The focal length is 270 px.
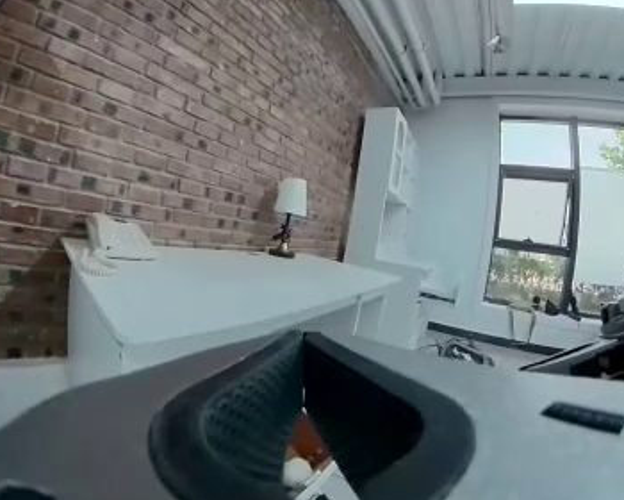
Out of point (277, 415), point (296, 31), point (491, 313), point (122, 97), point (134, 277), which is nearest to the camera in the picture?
point (277, 415)

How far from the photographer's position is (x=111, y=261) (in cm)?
50.4

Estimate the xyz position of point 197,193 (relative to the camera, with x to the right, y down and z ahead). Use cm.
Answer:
(-44.1, -20.7, 96.2)

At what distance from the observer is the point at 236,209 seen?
1145mm

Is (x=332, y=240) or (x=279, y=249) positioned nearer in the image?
(x=279, y=249)

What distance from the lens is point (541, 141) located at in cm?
248.6

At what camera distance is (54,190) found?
552 millimetres

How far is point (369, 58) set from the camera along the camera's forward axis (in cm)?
199.1

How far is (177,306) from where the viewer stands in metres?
0.42

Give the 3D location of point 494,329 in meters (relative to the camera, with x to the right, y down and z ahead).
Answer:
(1.893, 0.877, 2.555)

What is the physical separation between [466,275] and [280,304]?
2.73 metres

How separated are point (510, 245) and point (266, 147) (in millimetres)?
2897

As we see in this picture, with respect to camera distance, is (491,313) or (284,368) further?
(491,313)

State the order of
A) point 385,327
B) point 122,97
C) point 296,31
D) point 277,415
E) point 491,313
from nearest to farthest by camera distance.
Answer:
1. point 277,415
2. point 122,97
3. point 296,31
4. point 385,327
5. point 491,313

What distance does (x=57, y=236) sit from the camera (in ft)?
1.93

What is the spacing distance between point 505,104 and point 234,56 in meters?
3.08

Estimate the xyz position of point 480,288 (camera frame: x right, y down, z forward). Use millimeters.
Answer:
(1761, 445, 2637)

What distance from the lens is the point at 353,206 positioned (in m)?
1.98

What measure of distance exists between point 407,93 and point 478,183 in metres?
1.26

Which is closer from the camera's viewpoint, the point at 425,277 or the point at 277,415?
the point at 277,415

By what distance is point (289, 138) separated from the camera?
1.34 meters

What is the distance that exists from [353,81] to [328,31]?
45.7 centimetres

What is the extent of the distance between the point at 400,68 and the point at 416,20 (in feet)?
1.65
